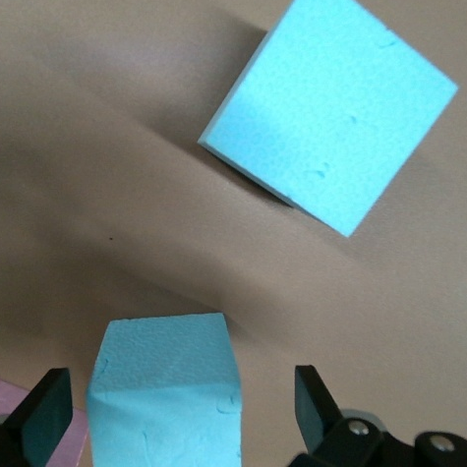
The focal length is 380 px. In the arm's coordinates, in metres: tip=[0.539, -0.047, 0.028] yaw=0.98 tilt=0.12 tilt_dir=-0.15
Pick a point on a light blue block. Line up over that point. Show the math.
Light blue block: at (167, 387)
Where the gripper would land: (183, 371)
Offset right in the image ≈ -0.006 m
Offset up in the image ≈ 0.008 m (measured parallel to the ground, though from here the point appears below the landing spot)
Image right, in the arm's axes = (cos(yaw), sin(yaw)) = (cos(0.98), sin(0.98)) = (0.557, 0.830)
Image up, in the arm's axes = (-sin(yaw), cos(yaw)) = (-0.830, 0.557)
Move = offset right × image right + offset up × image up = -0.006 × (0.557, 0.830) + 0.008 × (-0.830, 0.557) = (-0.010, -0.001) m
Target = tip + move = (0.539, -0.047) + (-0.010, -0.001) = (0.529, -0.048) m
Distance to move = √((-0.010)² + (-0.001)²) = 0.010 m
Lined up before the move (within 0.02 m)? 0.010 < 0.02, so yes
